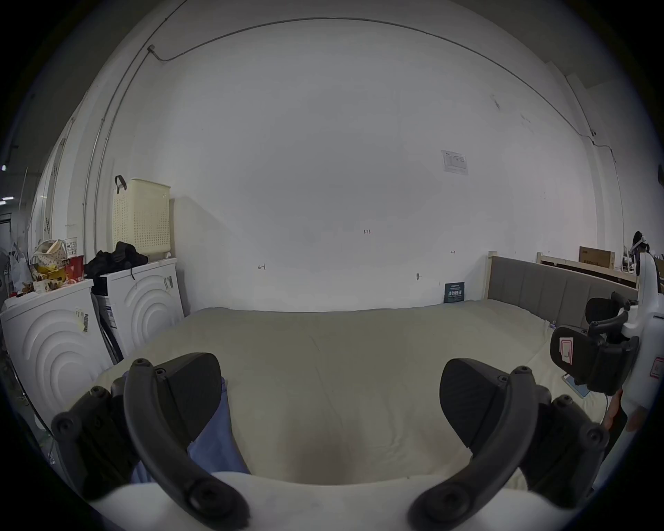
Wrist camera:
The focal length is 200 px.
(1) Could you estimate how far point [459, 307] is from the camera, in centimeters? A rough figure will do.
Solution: ~106 cm
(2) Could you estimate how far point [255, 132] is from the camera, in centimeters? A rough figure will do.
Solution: ~103 cm
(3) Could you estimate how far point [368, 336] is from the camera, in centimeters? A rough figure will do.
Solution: ~82 cm
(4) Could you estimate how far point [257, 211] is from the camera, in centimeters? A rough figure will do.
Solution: ~111 cm
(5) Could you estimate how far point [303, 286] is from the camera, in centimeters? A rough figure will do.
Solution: ~119 cm
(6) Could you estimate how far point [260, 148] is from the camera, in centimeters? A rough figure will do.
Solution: ~105 cm
